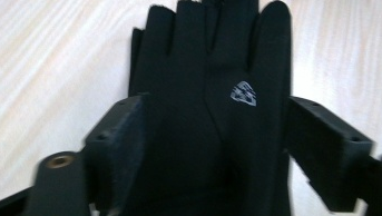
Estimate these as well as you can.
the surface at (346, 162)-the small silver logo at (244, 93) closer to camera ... the surface at (346, 162)
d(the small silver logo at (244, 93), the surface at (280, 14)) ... 82 millimeters
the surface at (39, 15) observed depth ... 184 millimeters
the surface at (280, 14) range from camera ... 194 millimeters
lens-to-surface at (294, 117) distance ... 91 millimeters
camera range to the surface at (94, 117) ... 159 millimeters
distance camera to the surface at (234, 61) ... 174 millimeters
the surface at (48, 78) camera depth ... 166 millimeters
